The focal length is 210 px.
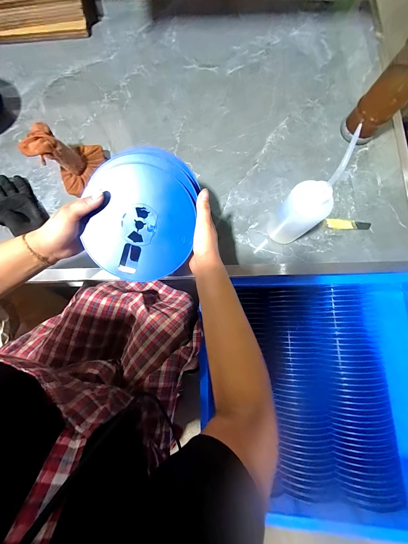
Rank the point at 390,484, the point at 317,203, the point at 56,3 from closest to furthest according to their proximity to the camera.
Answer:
1. the point at 317,203
2. the point at 390,484
3. the point at 56,3

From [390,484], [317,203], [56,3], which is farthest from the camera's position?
[56,3]

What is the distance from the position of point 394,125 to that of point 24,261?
839 mm

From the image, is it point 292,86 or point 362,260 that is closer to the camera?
point 362,260

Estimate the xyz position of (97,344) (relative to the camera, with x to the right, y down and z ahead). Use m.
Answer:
(-0.229, 0.154, 0.459)

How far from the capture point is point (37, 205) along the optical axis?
0.47m

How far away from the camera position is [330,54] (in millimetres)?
570

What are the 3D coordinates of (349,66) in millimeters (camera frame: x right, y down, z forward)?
(383, -539, 562)

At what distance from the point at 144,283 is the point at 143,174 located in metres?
0.28

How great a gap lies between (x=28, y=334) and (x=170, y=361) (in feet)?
1.25

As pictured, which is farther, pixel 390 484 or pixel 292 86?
pixel 292 86

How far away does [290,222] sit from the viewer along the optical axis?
0.40 meters

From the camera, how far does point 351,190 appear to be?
50.0 cm

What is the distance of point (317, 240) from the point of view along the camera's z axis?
1.578 feet

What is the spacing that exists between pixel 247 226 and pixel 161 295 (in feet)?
0.86

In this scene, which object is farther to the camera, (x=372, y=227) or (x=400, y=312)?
(x=400, y=312)

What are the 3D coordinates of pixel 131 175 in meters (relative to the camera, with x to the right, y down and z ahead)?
(-0.106, -0.141, 0.315)

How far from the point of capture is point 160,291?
537 mm

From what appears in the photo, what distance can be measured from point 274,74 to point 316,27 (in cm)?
19.8

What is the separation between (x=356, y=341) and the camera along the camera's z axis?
610mm

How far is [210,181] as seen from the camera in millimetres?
494

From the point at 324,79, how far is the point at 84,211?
0.69m

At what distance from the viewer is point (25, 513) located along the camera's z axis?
13.6cm
